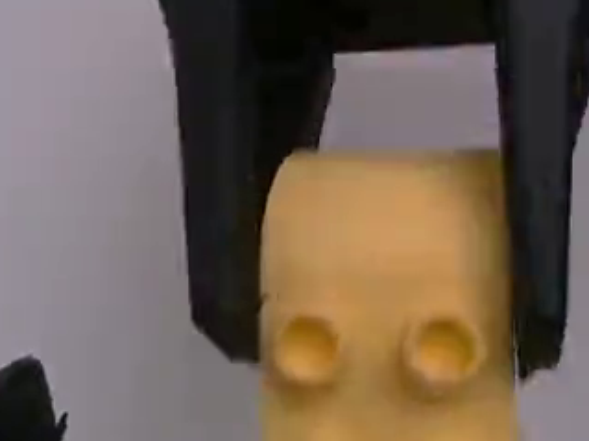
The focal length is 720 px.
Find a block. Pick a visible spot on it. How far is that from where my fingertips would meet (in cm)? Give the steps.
Where the fingertips would meet: pixel (355, 395), depth ≈ 9.5 cm
Block: pixel (392, 331), depth ≈ 8.1 cm
Forward = object depth - fingertip depth = 8.1 - 9.5 = -1.4 cm
Right of the fingertips ≈ 0.4 cm
Down from the fingertips ≈ -1.2 cm
Straight-line distance = √(forward² + right² + down²) = √((-1.4)² + 0.4² + (-1.2)²) = 1.9 cm
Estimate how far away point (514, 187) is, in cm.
7.8
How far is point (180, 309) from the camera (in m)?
0.30
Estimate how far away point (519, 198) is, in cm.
7.7
